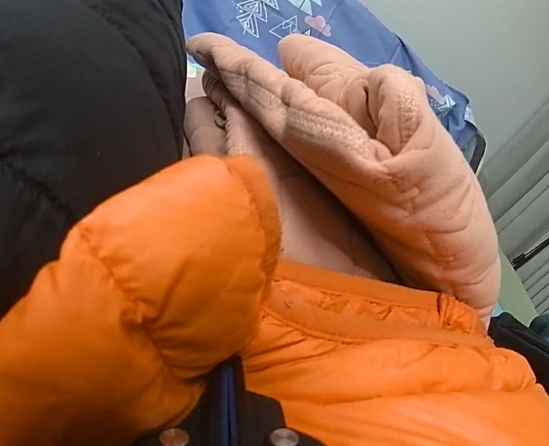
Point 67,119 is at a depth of 2.8 inches.
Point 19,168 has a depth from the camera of 2.3 inches.
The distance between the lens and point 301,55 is 10.0 inches.
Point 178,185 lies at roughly 2.8 inches from the camera.
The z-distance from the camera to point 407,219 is 5.5 inches.
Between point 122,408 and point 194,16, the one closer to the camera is point 122,408.
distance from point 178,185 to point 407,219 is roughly 4.0 inches
